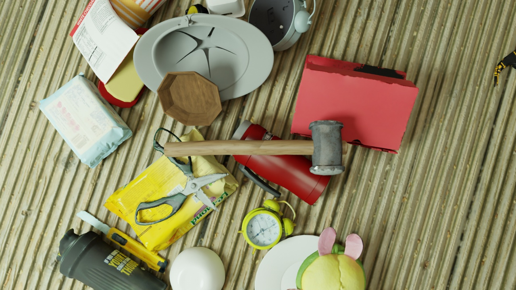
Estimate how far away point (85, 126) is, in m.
0.737
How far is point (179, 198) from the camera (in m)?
0.713
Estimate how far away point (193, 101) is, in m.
0.713
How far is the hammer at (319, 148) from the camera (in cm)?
66.7
